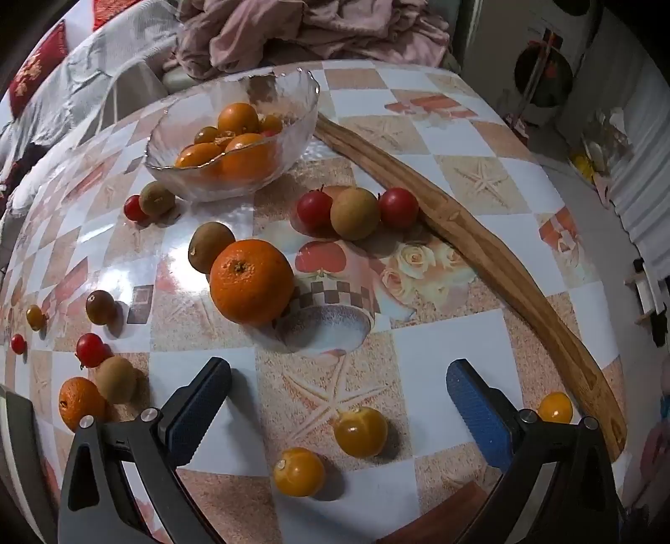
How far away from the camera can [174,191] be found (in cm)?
12.8

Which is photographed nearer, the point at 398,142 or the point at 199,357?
the point at 199,357

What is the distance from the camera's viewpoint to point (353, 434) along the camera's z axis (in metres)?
0.085

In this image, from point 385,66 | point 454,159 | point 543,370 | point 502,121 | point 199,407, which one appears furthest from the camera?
point 385,66

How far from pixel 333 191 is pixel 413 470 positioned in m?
0.161

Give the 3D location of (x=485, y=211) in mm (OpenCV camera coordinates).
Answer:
(100, -50, 150)

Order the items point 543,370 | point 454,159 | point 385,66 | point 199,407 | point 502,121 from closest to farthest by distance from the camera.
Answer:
1. point 199,407
2. point 543,370
3. point 454,159
4. point 502,121
5. point 385,66

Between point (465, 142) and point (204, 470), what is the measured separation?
0.293m

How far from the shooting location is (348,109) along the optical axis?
0.658 feet

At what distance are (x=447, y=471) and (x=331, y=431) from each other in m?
0.060

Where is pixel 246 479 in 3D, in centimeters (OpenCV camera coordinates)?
(-4.2, 9.0, 9.0)

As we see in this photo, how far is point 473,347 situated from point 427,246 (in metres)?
0.061

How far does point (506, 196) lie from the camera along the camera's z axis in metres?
0.156

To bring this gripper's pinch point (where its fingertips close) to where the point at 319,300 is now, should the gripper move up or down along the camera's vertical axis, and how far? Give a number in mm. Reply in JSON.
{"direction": "up", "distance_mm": 28}

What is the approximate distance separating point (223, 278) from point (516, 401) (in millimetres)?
154

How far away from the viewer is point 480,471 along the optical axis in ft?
0.289

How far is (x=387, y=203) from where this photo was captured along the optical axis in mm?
129

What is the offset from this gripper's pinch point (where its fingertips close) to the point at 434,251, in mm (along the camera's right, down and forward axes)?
(55, -54, 7)

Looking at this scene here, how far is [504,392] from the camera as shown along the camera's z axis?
104 millimetres

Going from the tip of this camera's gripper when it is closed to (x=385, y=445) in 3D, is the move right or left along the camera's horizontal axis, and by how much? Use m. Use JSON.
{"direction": "right", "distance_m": 0.022}

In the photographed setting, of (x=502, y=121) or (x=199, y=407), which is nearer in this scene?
(x=199, y=407)

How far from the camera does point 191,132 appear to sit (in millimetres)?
158

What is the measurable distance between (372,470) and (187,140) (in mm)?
248

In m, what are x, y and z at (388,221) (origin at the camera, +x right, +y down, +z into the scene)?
(0.027, -0.034, 0.133)

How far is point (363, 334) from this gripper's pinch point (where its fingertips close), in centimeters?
2.1

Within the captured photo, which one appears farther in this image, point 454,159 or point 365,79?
point 365,79

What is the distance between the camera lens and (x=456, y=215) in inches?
5.30
